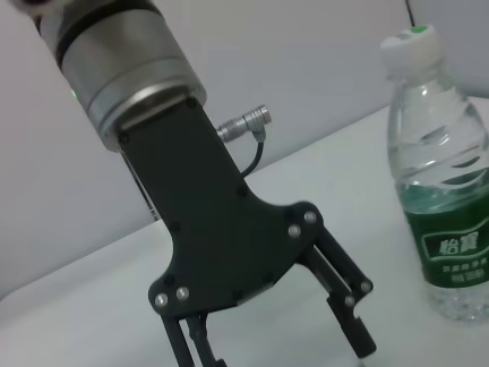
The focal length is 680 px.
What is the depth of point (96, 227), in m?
0.835
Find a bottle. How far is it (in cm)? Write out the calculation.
Pixel: (440, 146)
Opposite edges: (406, 31), (486, 320)
Apparent size = sqrt((486 - 406)^2 + (320 - 31)^2) = 300 px
Physical size: about 18.0 cm
Depth = focal length * physical size / apparent size = 680 * 18.0 / 300 = 40.8 cm
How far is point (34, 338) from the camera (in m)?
0.670
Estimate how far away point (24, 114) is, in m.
0.765
